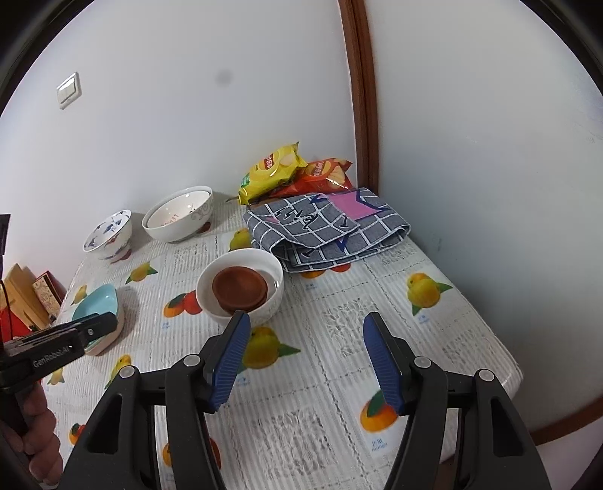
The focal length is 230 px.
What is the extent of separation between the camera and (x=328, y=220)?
42.3cm

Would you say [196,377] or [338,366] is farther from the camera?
[338,366]

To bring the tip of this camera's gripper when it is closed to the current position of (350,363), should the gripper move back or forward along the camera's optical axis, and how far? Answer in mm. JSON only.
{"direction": "forward", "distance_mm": 122}

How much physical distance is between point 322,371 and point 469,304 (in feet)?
0.777

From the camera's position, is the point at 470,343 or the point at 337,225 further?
the point at 337,225

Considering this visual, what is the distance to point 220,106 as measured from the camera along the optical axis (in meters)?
0.471

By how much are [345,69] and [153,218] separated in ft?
2.159

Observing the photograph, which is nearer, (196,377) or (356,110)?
(196,377)

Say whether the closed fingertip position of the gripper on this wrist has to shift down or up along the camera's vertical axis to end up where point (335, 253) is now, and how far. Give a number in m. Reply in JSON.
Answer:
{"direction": "up", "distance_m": 0.042}

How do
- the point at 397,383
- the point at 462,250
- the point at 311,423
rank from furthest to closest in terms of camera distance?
the point at 462,250
the point at 311,423
the point at 397,383

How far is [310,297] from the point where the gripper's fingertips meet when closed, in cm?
20.6

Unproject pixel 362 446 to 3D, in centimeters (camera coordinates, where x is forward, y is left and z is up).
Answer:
(17.6, -5.8, -19.6)

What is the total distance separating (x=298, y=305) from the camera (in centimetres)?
32.7

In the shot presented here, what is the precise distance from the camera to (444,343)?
246 millimetres

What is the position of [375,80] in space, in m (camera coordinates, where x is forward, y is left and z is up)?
(0.472, -0.187, 0.476)

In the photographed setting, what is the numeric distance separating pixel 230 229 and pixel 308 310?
0.283 m

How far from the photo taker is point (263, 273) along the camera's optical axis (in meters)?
0.330

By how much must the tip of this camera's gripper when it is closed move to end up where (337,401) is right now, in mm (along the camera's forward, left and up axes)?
(90, -33, -123)

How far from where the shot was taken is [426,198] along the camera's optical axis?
0.487 m

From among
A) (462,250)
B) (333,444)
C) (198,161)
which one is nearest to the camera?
(333,444)

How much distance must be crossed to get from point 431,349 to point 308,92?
63.8 centimetres

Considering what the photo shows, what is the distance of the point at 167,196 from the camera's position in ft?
1.851

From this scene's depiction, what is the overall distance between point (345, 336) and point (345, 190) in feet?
1.046

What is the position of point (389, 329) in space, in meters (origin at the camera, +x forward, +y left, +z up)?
(0.278, -0.108, -0.095)

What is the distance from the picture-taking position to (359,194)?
0.457m

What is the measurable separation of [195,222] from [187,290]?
0.164m

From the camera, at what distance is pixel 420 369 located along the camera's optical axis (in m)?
0.071
